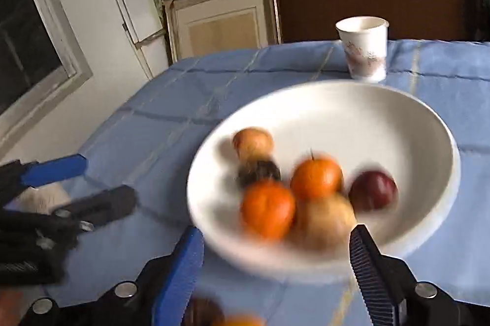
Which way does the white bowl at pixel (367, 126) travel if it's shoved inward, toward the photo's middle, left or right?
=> left
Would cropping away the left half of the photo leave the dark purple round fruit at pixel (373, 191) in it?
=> yes
